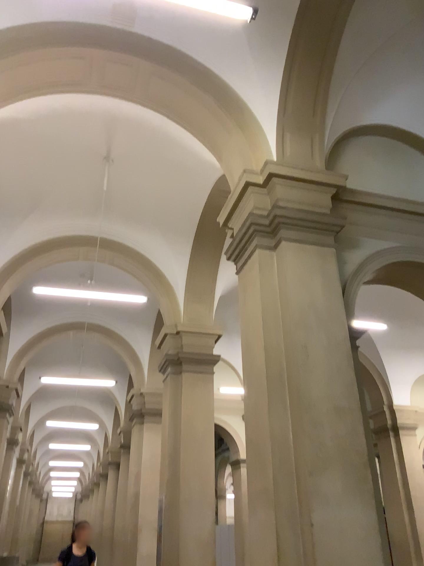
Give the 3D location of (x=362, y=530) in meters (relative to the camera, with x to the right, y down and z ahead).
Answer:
(1.03, 1.72, 3.28)

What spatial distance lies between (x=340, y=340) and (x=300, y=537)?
1.54 meters

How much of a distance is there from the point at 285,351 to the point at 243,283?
0.93m

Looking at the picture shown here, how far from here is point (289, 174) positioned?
4645mm

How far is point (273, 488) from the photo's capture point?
140 inches

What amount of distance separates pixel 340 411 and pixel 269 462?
67cm

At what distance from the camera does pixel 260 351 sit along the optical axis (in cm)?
404

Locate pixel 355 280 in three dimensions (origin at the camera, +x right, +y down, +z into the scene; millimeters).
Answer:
(1386, -7, 4590)

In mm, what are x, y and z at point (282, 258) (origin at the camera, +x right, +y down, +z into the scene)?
(623, -204, 4219)

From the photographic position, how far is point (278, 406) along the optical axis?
376 cm

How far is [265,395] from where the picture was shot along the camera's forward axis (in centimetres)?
385

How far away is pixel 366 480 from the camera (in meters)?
3.49

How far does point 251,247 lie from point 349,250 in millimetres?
1005

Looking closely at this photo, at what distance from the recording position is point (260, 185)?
462 cm

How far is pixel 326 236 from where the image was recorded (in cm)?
448

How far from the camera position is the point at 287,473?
3.55m
